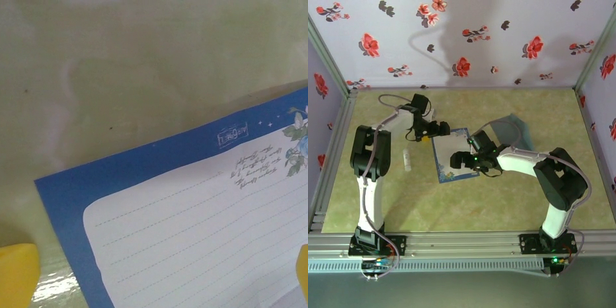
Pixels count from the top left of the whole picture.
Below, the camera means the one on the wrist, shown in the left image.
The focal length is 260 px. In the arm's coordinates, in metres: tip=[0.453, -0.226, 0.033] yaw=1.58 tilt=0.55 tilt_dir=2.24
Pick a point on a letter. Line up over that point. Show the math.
Letter: pixel (217, 218)
Going straight down, the gripper lands at: (150, 221)
Error right in the picture ≈ 0.035 m
Error up in the picture ≈ -0.004 m
Picture right, in the arm's axes = (cos(yaw), sin(yaw)) = (cos(1.58), sin(1.58)) = (-0.009, 1.000)
Picture up, in the arm's axes = (-sin(yaw), cos(yaw)) = (-1.000, -0.009)
Move = error right · picture right + error up · picture up = 0.035 · (-0.009, 1.000) + (-0.004) · (-1.000, -0.009) = (0.004, 0.035) m
Target = tip + move = (0.453, -0.226) + (0.004, 0.035) = (0.457, -0.191) m
Length of the move = √(0.004² + 0.035²) = 0.035 m
Lined up before the move (within 0.02 m)? 0.035 ≥ 0.02, so no
